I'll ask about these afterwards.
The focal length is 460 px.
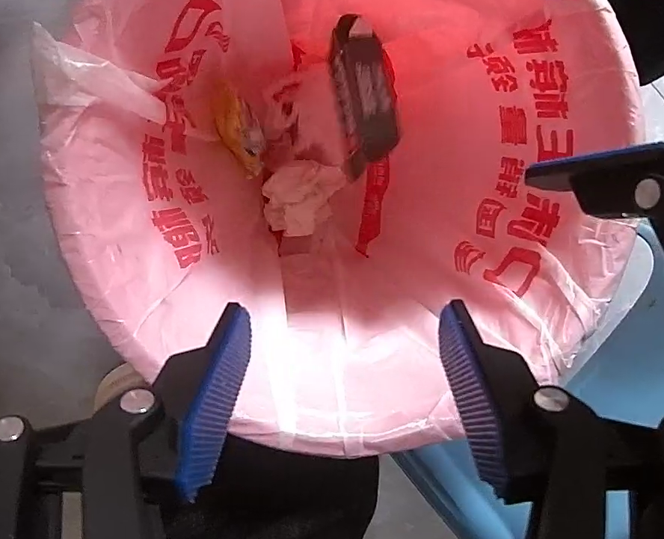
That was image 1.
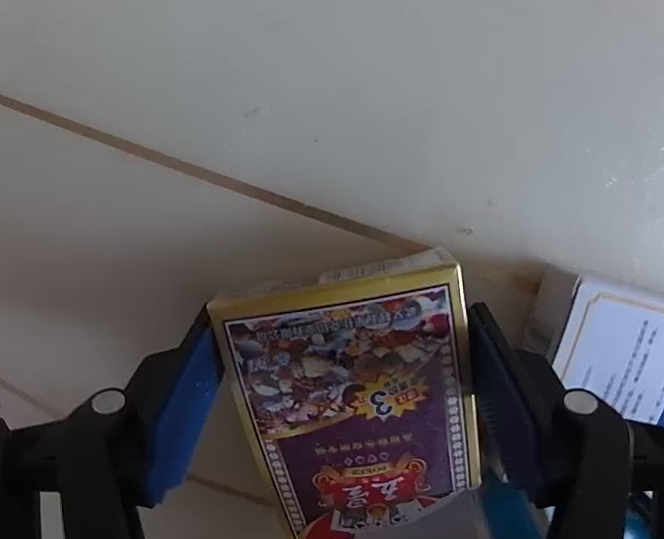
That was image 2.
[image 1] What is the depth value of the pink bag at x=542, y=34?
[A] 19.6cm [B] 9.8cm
[A]
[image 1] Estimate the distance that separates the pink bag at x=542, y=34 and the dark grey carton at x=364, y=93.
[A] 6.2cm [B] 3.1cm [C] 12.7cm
[C]
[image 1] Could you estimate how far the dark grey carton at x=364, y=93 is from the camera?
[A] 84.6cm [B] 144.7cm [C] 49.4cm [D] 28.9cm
[D]
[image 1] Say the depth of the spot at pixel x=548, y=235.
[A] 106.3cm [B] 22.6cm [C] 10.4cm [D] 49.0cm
[B]
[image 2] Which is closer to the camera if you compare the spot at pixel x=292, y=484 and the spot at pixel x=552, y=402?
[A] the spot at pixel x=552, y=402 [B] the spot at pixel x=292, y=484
[A]
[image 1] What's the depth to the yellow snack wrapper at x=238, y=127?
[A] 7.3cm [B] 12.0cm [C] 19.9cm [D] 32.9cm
[D]
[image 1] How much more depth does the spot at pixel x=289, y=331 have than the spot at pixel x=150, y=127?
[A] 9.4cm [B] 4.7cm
[B]
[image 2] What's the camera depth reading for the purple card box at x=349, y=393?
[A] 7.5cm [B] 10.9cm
[B]
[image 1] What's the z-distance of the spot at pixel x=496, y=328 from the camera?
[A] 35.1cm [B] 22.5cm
[B]
